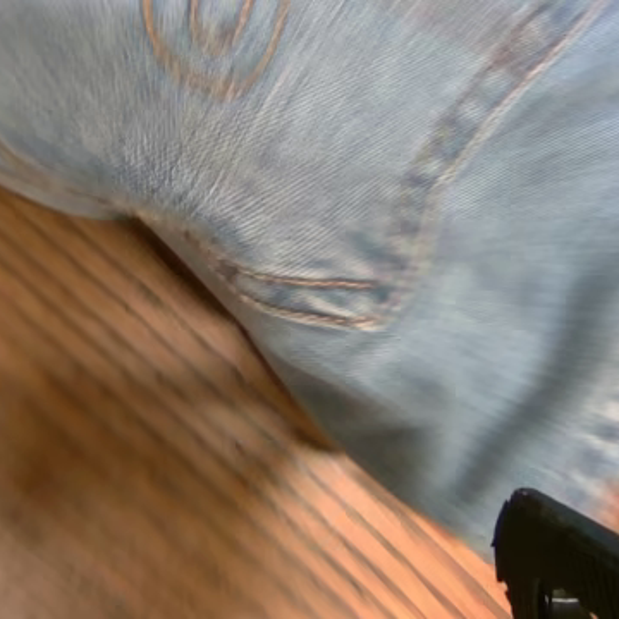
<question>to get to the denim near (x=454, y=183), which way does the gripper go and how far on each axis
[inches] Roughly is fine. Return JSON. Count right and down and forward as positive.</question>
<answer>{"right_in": 2, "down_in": -1, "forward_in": 4}</answer>
